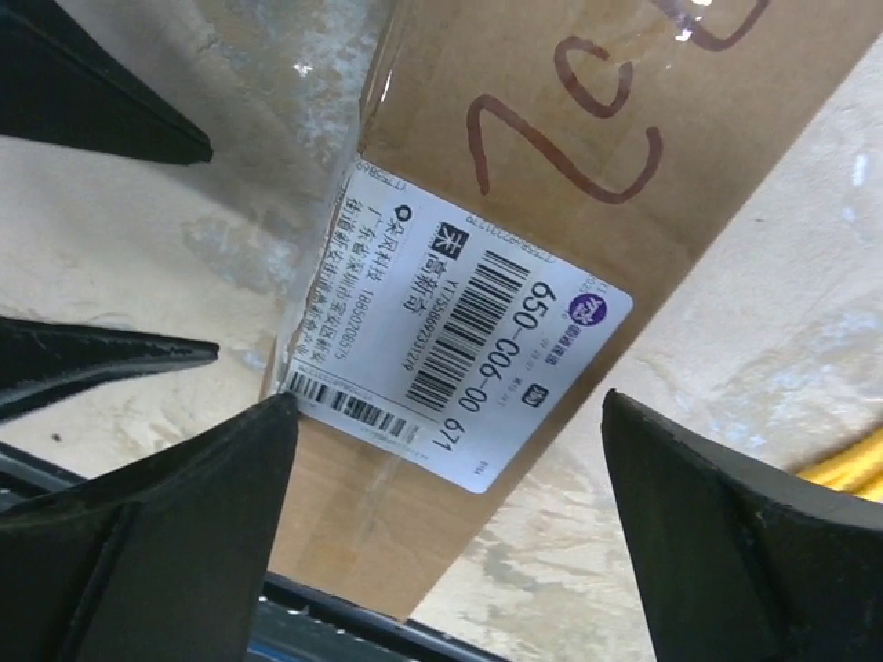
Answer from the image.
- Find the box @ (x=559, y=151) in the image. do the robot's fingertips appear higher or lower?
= Lower
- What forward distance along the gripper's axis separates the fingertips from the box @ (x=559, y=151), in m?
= 0.010
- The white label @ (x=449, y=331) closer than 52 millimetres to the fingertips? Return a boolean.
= True
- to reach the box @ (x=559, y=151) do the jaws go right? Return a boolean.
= True
